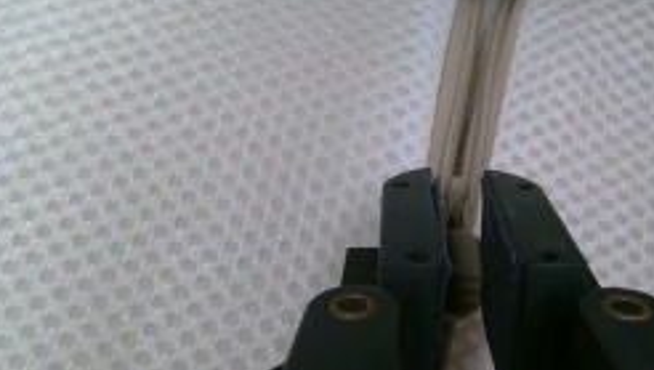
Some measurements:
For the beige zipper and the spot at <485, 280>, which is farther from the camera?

The beige zipper.

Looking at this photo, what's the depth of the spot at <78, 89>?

13.3 centimetres.

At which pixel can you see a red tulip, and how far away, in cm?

Red tulip not visible.

